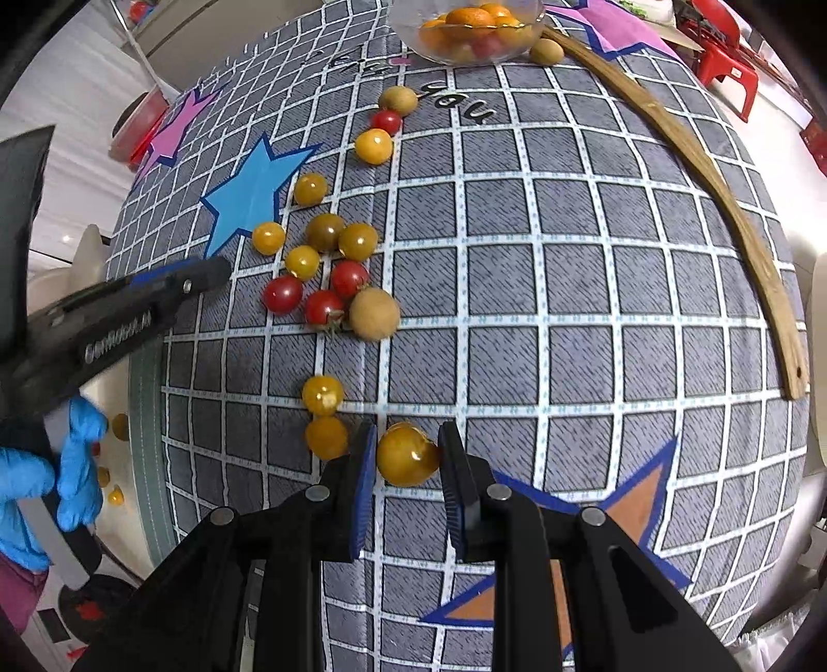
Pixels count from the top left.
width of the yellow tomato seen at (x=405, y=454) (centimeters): 2
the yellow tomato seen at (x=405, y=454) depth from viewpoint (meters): 0.10
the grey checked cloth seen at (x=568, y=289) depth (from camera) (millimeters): 139
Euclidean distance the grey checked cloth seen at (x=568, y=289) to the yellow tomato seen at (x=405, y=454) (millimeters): 109
